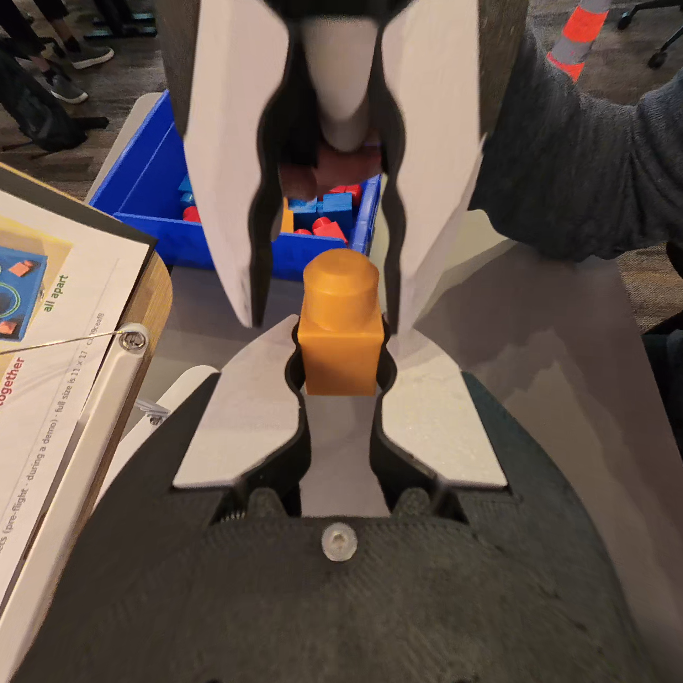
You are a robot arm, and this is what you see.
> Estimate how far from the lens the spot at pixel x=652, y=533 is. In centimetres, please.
approximately 25.0 cm
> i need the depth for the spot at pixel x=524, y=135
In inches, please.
approximately 8.2 in
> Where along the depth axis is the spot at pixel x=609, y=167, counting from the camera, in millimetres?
approximately 229 mm
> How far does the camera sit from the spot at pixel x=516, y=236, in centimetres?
approximately 28.9 cm
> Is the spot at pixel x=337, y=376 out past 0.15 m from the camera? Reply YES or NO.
NO
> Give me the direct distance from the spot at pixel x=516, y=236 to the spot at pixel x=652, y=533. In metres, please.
approximately 0.292 m
